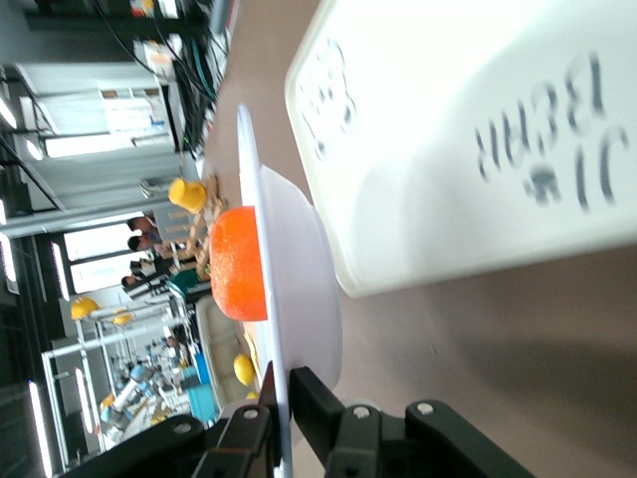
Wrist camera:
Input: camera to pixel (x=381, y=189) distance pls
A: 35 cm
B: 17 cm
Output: A
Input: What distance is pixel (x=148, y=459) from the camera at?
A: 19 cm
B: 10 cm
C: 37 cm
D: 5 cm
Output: B
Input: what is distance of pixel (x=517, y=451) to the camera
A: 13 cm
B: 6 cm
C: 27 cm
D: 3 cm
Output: C
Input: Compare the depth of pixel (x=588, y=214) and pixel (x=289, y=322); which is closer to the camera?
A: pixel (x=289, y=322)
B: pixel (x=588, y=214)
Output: A
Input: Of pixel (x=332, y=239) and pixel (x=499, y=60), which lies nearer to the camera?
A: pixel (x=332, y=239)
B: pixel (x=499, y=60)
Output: B
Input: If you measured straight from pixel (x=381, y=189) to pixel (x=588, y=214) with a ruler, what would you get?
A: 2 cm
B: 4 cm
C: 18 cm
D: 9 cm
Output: C
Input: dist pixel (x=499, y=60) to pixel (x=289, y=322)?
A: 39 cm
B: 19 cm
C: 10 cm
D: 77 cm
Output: B
